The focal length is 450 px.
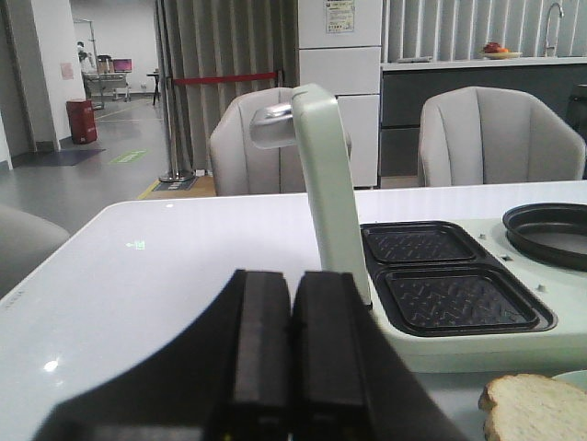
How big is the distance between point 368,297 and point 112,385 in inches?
11.80

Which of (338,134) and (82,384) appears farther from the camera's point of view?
(82,384)

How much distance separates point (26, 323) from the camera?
51.3cm

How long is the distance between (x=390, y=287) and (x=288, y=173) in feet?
3.99

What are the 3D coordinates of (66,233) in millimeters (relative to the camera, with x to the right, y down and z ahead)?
(-383, 21, 771)

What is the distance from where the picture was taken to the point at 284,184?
164.4 cm

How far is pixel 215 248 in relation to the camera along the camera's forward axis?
27.11 inches

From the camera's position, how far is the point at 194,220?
80.3 centimetres

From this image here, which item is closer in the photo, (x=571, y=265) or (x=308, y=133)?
(x=308, y=133)

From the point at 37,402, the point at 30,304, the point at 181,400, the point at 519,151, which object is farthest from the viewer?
the point at 519,151

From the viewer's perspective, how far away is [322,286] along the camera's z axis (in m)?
0.11

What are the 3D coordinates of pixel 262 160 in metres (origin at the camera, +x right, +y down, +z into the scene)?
(-0.111, -0.214, 1.607)

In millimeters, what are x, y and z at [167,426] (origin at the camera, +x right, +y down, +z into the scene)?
(-17, 28, 62)

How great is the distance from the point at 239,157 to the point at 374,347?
1.51m

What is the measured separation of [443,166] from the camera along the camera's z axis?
1.33m

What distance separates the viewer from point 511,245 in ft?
1.69

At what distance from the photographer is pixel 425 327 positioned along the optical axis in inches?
14.77

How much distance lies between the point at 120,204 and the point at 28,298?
1.201 ft

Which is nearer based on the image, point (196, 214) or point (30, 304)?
point (30, 304)

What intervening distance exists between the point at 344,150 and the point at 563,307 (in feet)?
0.81

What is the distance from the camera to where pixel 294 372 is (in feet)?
0.27

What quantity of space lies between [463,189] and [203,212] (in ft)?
1.70

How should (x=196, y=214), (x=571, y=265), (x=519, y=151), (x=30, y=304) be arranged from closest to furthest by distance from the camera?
(x=571, y=265) < (x=30, y=304) < (x=196, y=214) < (x=519, y=151)
